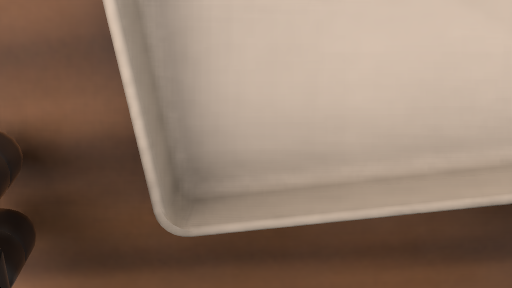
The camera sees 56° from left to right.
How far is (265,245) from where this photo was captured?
0.146 meters

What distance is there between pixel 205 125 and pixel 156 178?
0.022 m

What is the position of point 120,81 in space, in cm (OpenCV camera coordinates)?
(-3.6, -1.7, 12.9)

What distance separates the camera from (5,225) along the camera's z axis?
0.405 feet

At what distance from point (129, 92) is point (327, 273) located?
8.4 centimetres

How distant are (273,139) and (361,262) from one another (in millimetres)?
50

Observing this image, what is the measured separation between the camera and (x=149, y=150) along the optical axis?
11.3 cm

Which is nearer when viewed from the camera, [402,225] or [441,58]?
[441,58]

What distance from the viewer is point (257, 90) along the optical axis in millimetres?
126

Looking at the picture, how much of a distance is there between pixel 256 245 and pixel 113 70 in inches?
2.60

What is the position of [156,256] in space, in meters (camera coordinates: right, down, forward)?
(-0.031, 0.035, 0.149)

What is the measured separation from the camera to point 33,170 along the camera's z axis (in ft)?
0.458

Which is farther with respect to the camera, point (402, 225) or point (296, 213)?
point (402, 225)

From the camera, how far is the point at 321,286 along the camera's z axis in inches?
5.95

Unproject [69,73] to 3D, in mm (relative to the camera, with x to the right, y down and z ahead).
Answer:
(-50, -19, 129)

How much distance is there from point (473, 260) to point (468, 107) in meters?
0.050

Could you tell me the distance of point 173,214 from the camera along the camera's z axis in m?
0.123

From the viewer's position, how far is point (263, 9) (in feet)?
0.388

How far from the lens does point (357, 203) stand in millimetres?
120

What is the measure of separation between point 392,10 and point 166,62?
0.058 m
